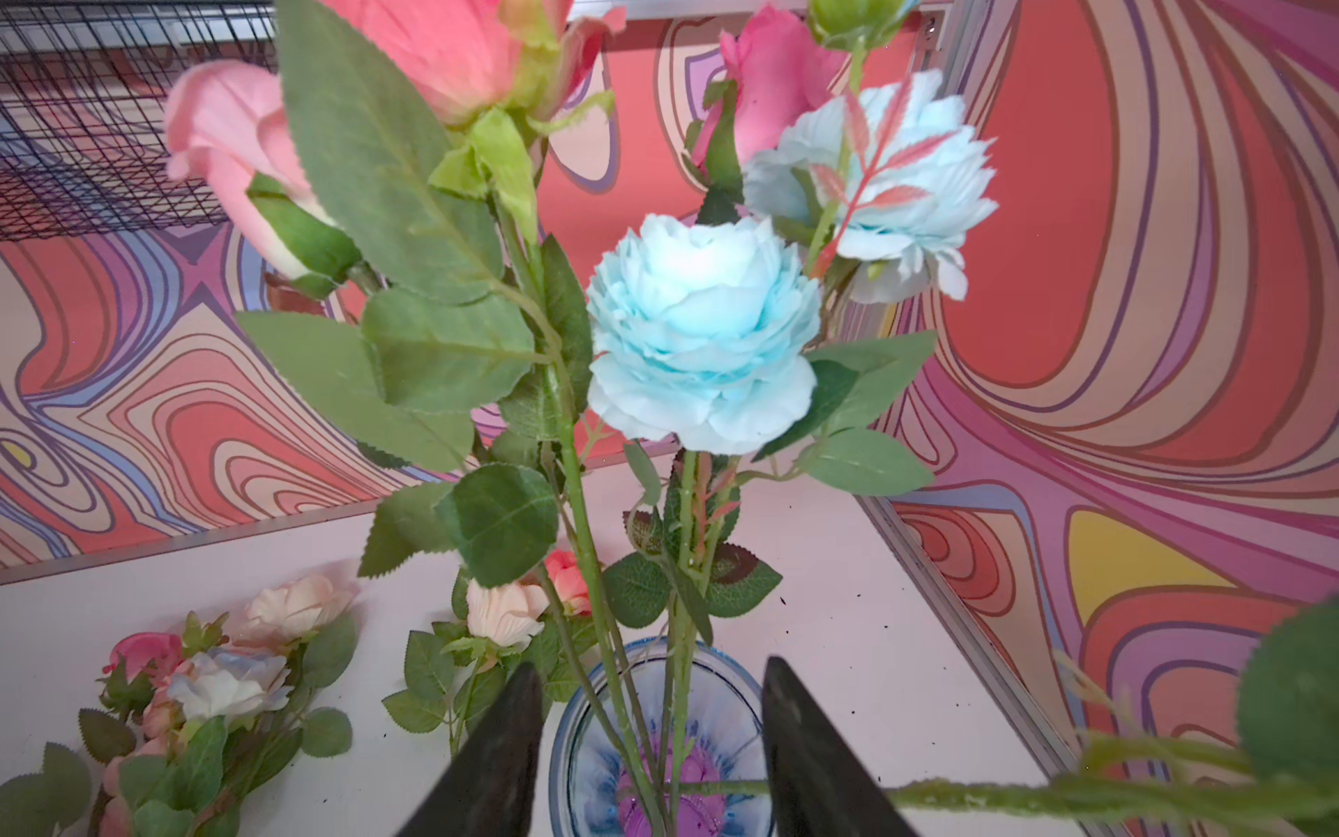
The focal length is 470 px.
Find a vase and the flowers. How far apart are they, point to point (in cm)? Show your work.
Vase: at (572, 725), depth ~ 20.8 cm
Flowers: at (699, 334), depth ~ 12.1 cm
Offset across the image ~ 15.5 cm
Depth offset = 20.8 - 12.1 = 8.7 cm
Straight-line distance = sqrt(offset across the image**2 + depth offset**2) = sqrt(15.5**2 + 8.7**2) = 17.8 cm
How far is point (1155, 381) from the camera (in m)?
0.31
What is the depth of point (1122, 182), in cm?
31.2
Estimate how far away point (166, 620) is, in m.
0.48
